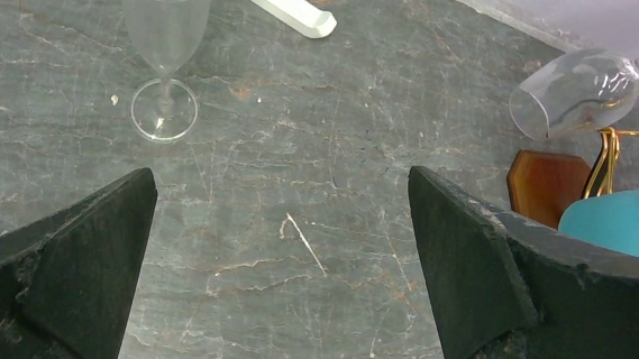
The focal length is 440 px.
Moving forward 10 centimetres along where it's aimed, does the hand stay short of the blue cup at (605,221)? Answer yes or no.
no
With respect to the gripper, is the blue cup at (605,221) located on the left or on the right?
The blue cup at (605,221)? right.
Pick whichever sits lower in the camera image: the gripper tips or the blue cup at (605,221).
In the camera image, the blue cup at (605,221) appears lower than the gripper tips.
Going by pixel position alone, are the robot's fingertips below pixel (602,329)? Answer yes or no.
No.
